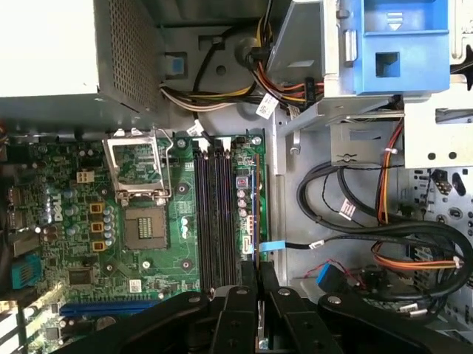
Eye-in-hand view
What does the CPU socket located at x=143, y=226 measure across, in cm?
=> I'd put it at 3.9 cm.
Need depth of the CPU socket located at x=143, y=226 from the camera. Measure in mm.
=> About 284 mm from the camera.
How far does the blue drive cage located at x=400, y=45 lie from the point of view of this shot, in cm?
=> About 12.6 cm from the camera.
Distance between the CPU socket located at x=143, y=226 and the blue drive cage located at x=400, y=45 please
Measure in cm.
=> Around 24.9 cm.
